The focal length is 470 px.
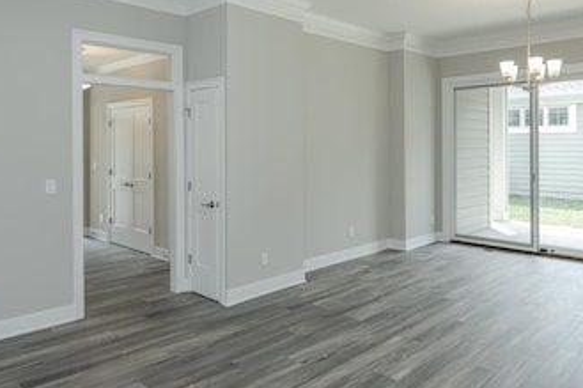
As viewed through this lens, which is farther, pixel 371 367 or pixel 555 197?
pixel 555 197

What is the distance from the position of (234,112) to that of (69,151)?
5.06ft

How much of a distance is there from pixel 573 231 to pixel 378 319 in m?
3.87

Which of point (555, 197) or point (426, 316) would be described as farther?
point (555, 197)

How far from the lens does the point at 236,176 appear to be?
4.74 meters

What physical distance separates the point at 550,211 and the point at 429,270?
7.12 feet

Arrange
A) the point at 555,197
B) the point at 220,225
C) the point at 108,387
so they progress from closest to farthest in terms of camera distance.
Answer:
1. the point at 108,387
2. the point at 220,225
3. the point at 555,197

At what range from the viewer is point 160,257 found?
6.78 meters

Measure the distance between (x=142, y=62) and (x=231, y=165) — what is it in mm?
2961

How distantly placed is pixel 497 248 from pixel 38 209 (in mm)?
6003

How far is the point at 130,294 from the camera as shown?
5.11 meters

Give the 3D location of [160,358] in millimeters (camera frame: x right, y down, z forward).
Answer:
(-967, 1187, 3630)

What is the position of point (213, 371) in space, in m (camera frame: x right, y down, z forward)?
(-0.54, 1.20, 3.43)

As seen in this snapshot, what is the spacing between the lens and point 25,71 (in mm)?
3880

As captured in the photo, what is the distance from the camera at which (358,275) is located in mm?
5744

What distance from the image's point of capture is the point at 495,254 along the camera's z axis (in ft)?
22.2

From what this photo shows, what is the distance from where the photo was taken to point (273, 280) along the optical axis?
5.18 metres

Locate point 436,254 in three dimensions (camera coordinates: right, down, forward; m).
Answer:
(2.01, 0.80, 6.74)

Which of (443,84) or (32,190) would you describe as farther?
(443,84)

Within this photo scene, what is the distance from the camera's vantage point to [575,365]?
349cm

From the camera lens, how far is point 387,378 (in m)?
3.33

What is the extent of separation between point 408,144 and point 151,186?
3.76m

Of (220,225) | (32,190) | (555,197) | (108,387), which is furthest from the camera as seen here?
(555,197)
